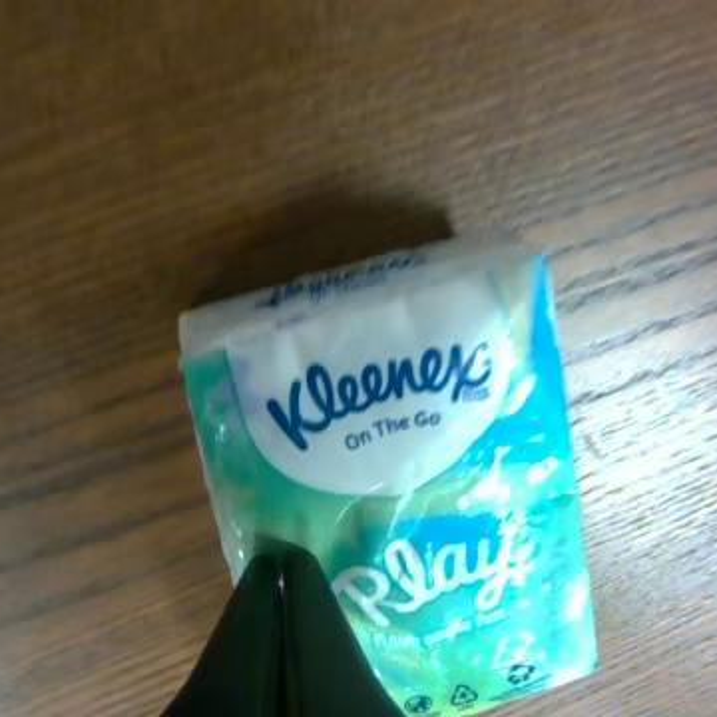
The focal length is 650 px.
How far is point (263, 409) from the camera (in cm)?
8.7
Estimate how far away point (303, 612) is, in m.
0.074
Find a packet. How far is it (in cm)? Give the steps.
Pixel: (377, 389)
Edge pixels: (220, 528), (571, 453)
Size in the image = sqrt((571 - 220)**2 + (528 - 453)**2) = 359 px
Real size ~ 5.1 cm
Distance = focal length * real size / size in the image = 650 * 5.1 / 359 = 9.2 cm
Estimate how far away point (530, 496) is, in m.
0.093
